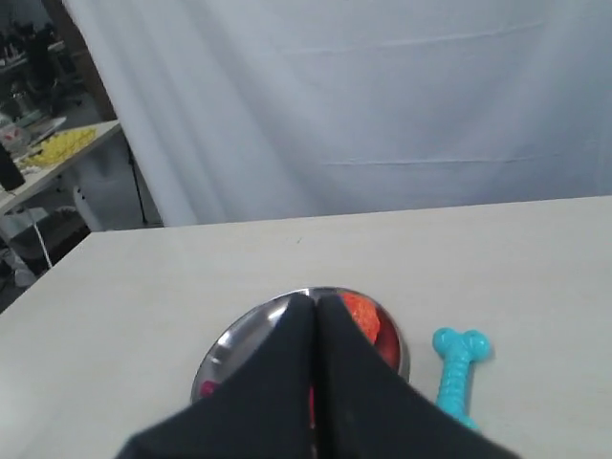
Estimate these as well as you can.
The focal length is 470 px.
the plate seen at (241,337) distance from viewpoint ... 25.4 inches
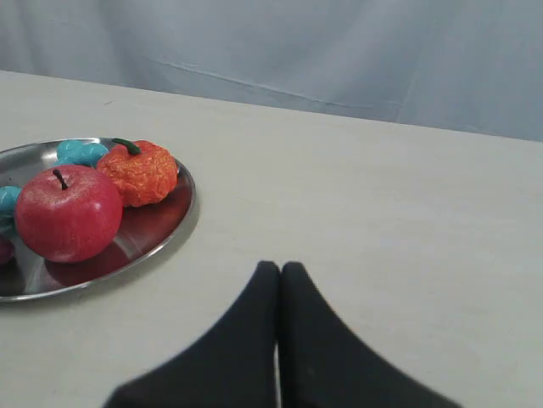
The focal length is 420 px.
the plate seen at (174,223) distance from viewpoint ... 16.3 inches
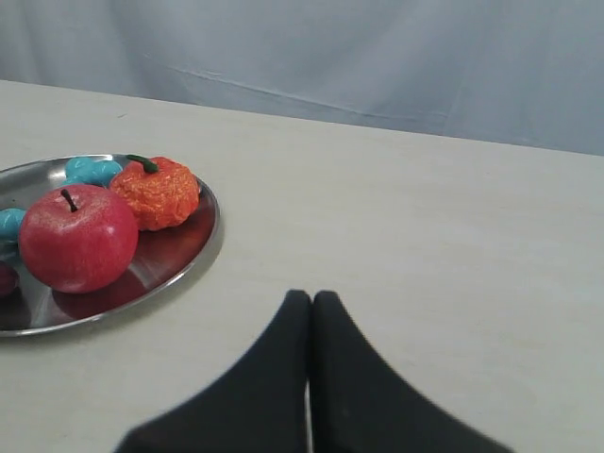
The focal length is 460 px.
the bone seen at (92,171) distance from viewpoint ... 18.8 inches
